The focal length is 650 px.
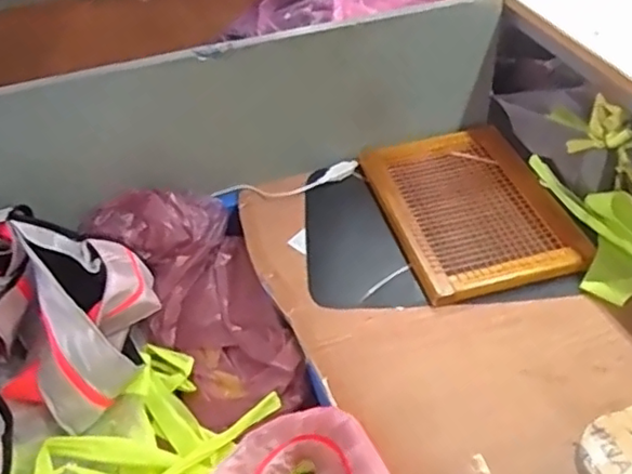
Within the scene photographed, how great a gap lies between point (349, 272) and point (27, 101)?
0.479 metres

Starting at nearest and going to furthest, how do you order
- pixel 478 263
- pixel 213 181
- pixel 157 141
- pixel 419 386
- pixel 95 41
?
pixel 419 386 → pixel 478 263 → pixel 157 141 → pixel 213 181 → pixel 95 41

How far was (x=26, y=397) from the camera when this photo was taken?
2.783 ft

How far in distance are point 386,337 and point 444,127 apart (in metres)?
0.439

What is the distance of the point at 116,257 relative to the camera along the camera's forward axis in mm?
877

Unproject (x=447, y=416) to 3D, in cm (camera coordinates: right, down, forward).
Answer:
(14.7, 20.0, 73.0)

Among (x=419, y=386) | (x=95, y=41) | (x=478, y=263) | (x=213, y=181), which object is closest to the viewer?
(x=419, y=386)

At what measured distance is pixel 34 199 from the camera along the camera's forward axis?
959mm

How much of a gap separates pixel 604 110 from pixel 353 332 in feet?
1.461

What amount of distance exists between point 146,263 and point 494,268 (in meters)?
0.502

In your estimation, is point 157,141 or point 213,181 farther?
point 213,181

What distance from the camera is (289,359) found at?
2.745 ft

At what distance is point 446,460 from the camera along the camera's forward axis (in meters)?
0.693

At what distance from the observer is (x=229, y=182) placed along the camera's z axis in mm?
1076

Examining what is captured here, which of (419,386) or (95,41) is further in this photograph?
(95,41)

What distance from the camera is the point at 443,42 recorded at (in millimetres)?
1008

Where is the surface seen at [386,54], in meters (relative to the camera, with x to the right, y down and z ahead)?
(0.109, -0.280, 1.004)

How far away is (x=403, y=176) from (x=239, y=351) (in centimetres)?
36.0

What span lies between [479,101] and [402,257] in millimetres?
349

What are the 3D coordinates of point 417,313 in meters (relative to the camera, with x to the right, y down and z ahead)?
(0.131, 0.099, 0.845)

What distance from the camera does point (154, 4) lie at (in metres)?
1.189

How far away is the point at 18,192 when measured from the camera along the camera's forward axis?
939 mm

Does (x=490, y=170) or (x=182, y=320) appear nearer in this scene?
(x=182, y=320)
